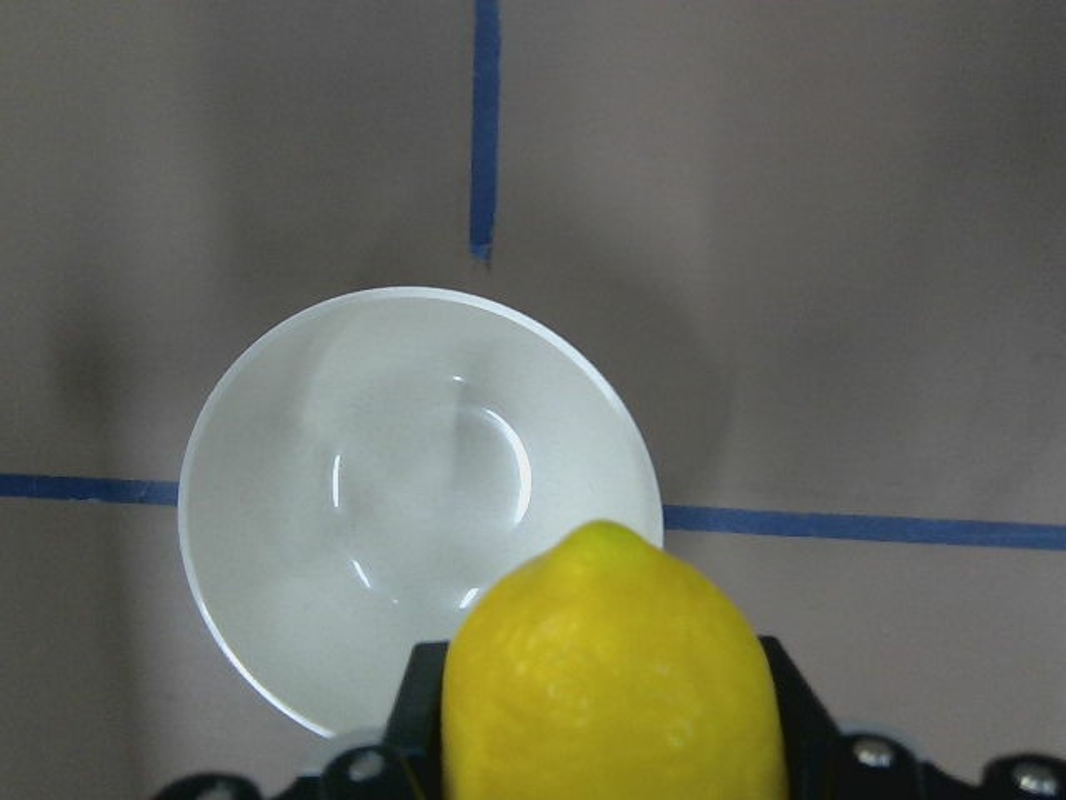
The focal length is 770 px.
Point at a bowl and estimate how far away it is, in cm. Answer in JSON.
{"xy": [408, 440], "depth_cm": 30.2}
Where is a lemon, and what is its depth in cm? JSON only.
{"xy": [608, 675], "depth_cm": 11.9}
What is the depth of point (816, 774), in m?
0.113
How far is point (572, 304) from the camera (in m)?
0.295
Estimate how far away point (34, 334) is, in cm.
31.3
